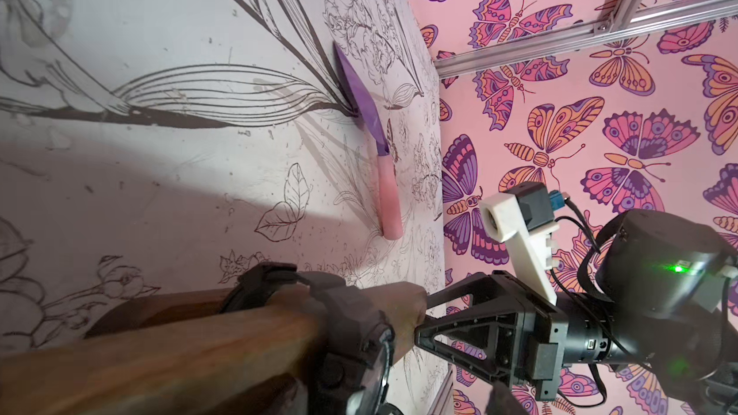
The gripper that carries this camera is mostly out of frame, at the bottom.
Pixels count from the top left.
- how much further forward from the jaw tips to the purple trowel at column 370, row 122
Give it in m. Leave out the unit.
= 0.255
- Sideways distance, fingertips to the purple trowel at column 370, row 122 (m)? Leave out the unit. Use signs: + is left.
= 0.029
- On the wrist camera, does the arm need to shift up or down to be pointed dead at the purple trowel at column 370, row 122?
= up
